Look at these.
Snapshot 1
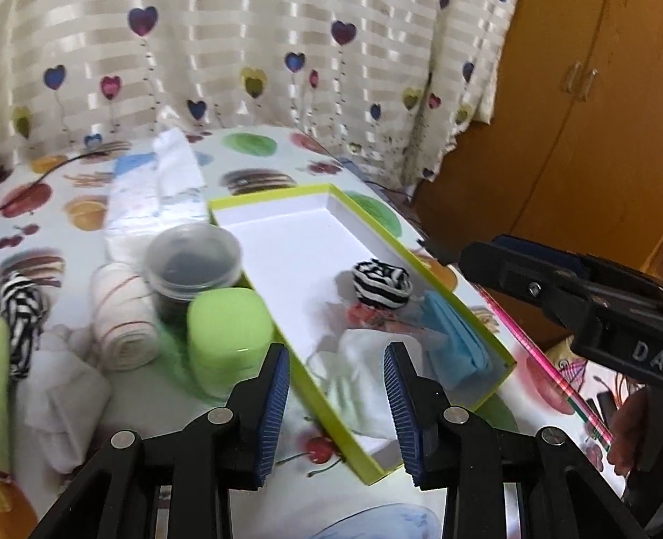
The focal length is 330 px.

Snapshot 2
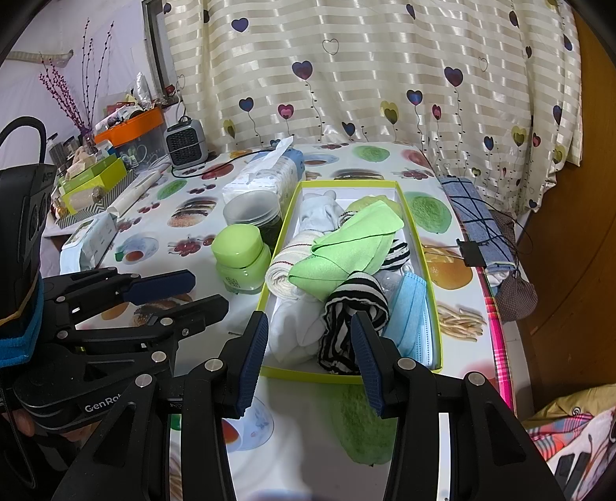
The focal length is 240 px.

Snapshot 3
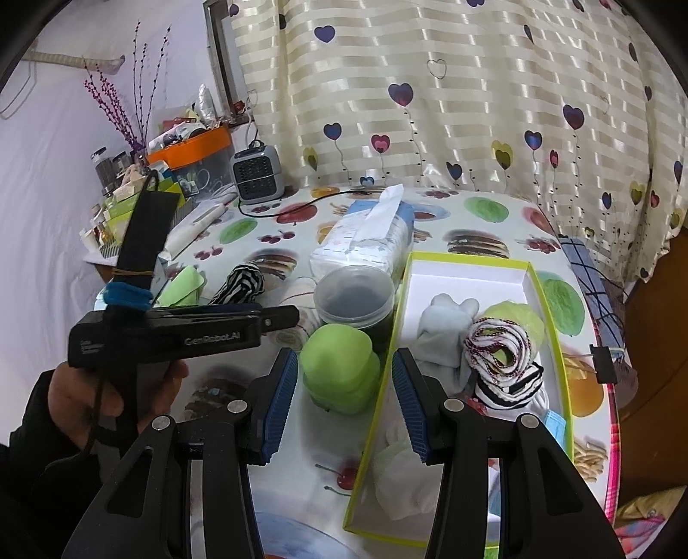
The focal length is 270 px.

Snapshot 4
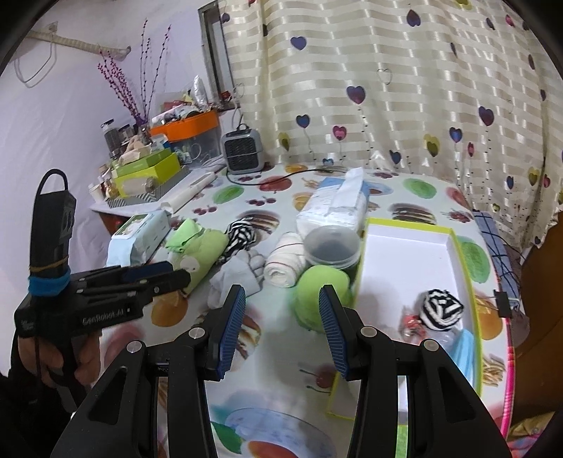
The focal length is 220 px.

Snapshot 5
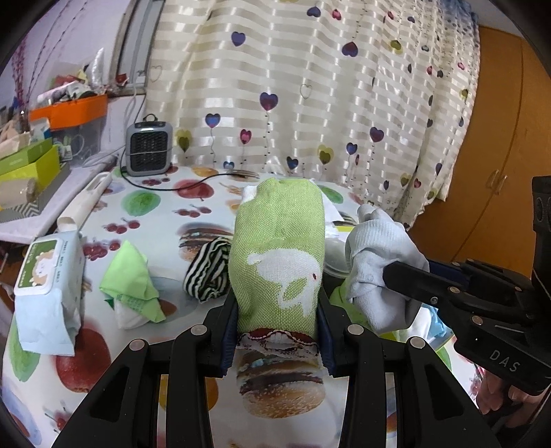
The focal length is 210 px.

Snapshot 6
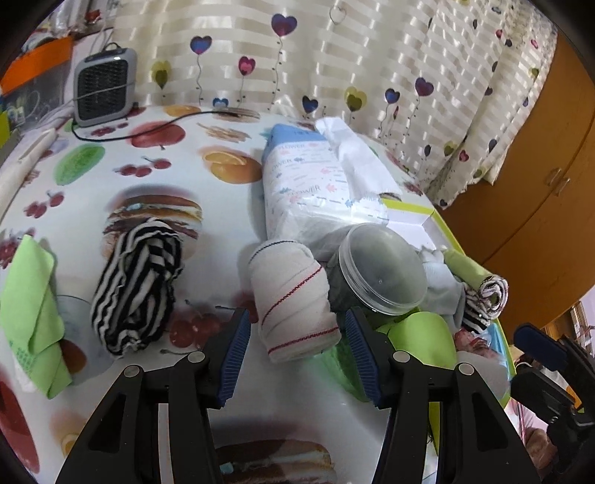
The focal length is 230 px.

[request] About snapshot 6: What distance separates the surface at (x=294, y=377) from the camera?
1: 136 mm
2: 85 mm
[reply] 1
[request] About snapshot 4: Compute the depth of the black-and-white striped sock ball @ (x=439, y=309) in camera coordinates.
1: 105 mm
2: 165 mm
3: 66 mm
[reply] 2
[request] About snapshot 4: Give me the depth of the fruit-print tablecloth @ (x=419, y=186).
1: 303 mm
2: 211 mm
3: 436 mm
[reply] 3
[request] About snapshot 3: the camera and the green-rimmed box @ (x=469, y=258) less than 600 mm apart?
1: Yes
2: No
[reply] 1
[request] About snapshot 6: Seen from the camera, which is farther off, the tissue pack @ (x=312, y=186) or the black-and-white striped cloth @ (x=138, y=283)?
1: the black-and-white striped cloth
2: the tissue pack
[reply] 2
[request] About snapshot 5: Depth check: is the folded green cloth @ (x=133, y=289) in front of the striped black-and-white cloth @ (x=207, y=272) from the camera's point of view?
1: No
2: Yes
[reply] 2
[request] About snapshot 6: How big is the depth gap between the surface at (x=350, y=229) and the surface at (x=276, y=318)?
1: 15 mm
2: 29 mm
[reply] 2
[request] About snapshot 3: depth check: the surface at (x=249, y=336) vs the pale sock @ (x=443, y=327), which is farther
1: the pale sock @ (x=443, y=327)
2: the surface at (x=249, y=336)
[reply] 1
